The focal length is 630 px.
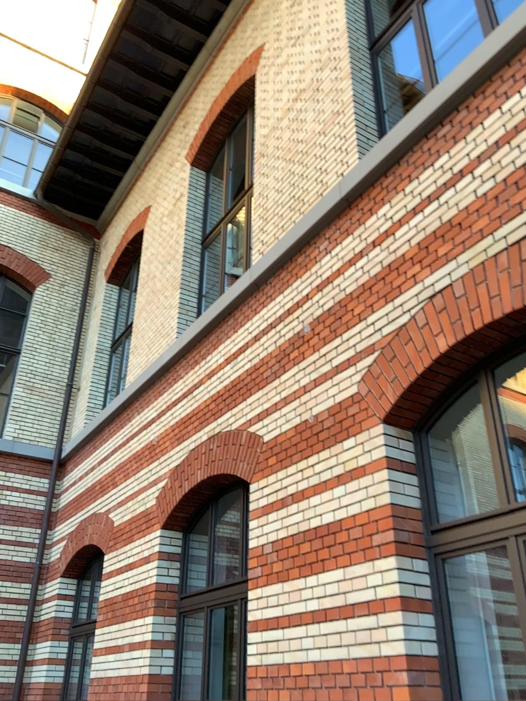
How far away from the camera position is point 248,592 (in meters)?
4.59

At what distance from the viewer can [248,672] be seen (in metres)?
4.38

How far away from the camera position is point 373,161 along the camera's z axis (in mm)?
4567

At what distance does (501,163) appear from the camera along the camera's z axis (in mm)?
3612

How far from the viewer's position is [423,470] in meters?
3.74

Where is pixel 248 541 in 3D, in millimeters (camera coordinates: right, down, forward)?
(-111, 1450, 4772)

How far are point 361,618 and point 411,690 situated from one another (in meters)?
0.47

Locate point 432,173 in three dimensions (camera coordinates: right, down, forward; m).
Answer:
(1.10, -1.15, 4.10)

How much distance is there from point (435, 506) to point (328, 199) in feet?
7.99

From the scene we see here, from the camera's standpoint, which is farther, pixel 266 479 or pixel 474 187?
pixel 266 479

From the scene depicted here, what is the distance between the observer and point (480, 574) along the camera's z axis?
3551 millimetres

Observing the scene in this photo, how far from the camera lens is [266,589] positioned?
4.45 metres

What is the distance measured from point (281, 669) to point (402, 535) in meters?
1.30

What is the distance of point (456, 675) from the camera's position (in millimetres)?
3391

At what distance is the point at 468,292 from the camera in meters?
3.58

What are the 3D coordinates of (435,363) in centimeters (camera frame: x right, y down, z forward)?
(99, 7, 361)

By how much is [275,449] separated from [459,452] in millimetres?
1413

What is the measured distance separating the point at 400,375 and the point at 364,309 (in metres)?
0.69

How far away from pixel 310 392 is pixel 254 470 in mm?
814
